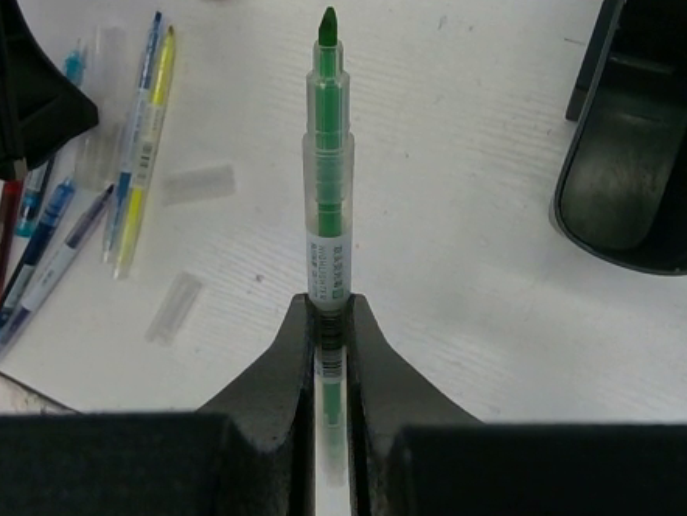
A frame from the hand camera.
The camera sees pixel (122, 322) at a depth of 35.3 cm.
The camera is separated from pixel (274, 254) by 32.5 cm.
Looking at pixel (240, 383) and pixel (353, 185), the camera sits closer to pixel (240, 383).
Comparing pixel (599, 177) and pixel (199, 72), the more distant object is pixel (199, 72).
Pixel (451, 294) appears at a camera distance of 29.9 cm.
From pixel (599, 177) to pixel (199, 72) it is 21.6 cm.
